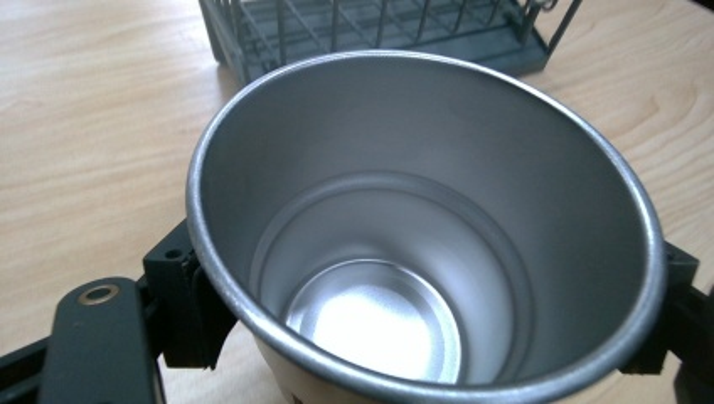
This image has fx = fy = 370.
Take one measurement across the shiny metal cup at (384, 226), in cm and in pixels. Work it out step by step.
Real span ≈ 8.3 cm
Edge pixels: (191, 228), (657, 224)
Span in the image = √((657 − 191)² + (228 − 224)²) = 466 px
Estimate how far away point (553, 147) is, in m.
0.089
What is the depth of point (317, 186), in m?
0.110
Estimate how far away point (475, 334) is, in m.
0.111
